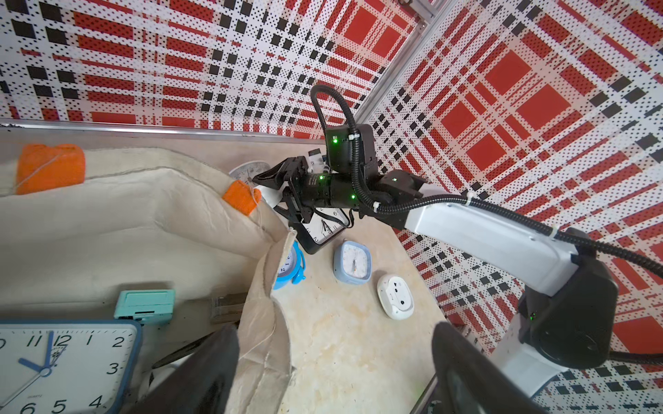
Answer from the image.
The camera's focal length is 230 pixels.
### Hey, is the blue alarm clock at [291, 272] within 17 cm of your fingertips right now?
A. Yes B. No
B

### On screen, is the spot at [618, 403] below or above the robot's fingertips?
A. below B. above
A

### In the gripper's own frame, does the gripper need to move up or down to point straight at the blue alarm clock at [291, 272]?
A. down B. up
A

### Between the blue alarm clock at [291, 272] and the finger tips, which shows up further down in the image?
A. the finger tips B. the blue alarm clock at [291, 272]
A

